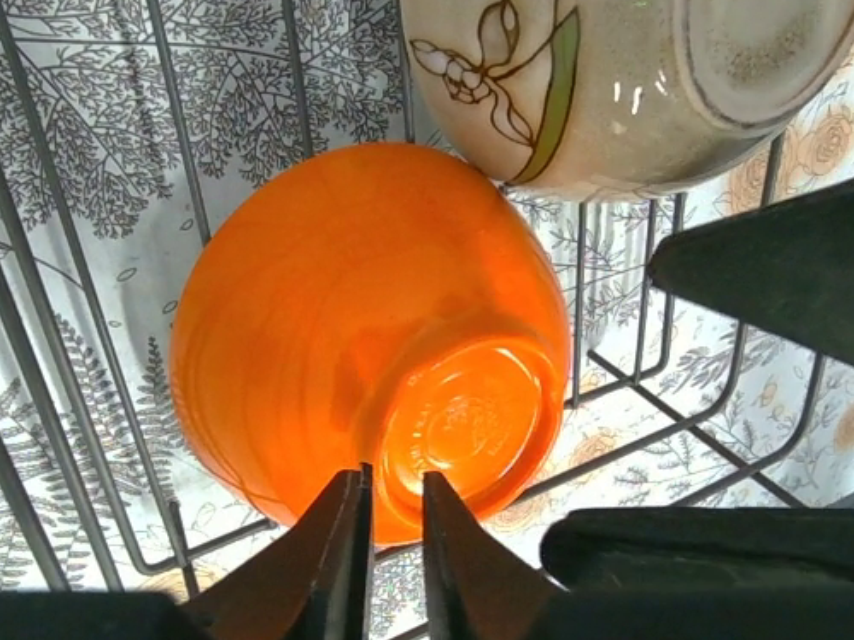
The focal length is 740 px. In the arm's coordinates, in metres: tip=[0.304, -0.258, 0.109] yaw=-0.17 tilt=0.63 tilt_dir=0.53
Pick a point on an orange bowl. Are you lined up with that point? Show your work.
Orange bowl: at (371, 333)
Where the gripper would land if lowered straight down: (353, 436)
Error right in the picture ≈ 0.007 m
Error up in the picture ≈ 0.022 m
Picture right, in the arm's axes = (cos(yaw), sin(yaw)) = (cos(-0.17), sin(-0.17)) = (0.986, -0.169)
Picture up, in the arm's axes = (-sin(yaw), cos(yaw)) = (0.169, 0.986)
Move = error right × picture right + error up × picture up = 0.007 × (0.986, -0.169) + 0.022 × (0.169, 0.986) = (0.011, 0.021) m
Target = tip + move = (0.304, -0.258) + (0.011, 0.021) = (0.315, -0.237) m
Distance to move = √(0.011² + 0.021²) = 0.024 m
Lined up (within 0.02 m)? 0.024 ≥ 0.02, so no
